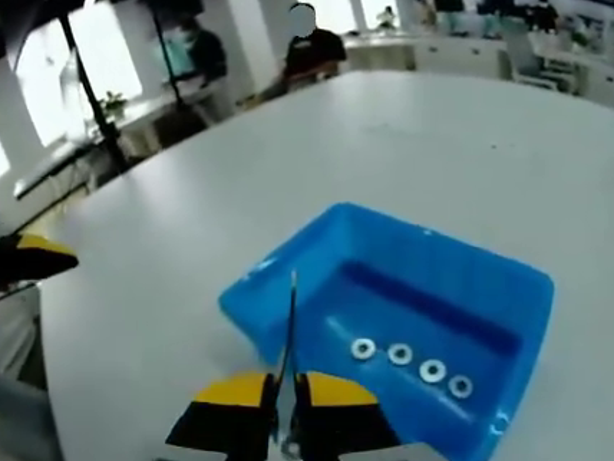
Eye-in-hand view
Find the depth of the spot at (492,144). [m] 0.381 meters
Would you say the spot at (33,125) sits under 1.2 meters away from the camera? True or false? false
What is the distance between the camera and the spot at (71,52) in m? 0.541 meters
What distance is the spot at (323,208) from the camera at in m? 0.331 meters
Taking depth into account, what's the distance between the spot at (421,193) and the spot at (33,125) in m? 4.309 meters
